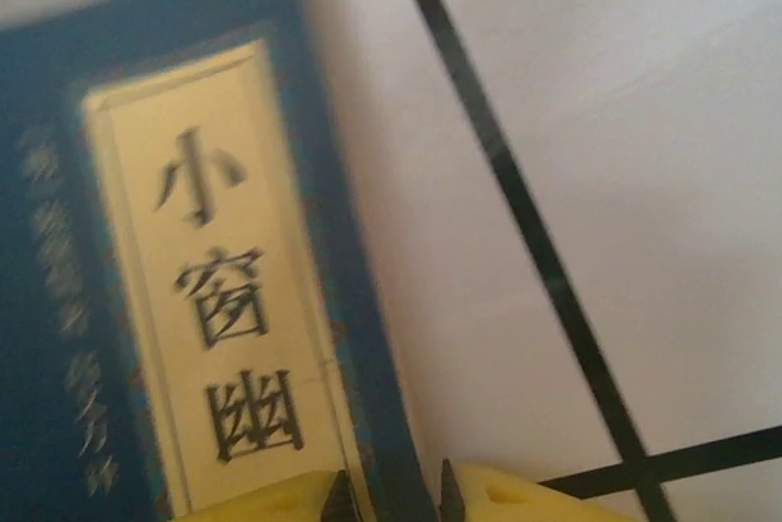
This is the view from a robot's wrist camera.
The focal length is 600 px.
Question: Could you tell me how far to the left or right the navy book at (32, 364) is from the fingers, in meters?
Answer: Left by 0.069 meters

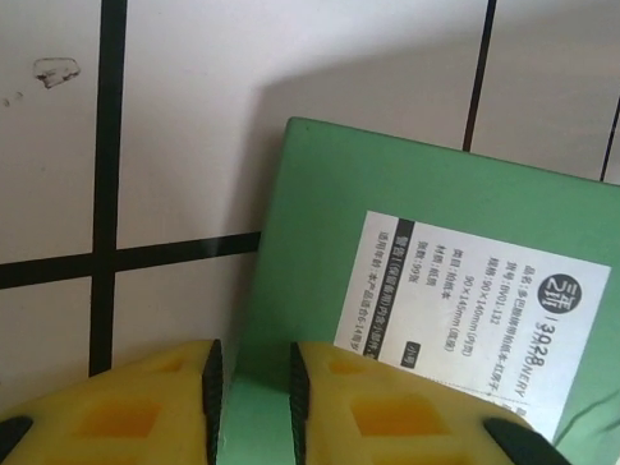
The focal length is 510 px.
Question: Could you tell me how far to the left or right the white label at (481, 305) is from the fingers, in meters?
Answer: Right by 0.040 meters

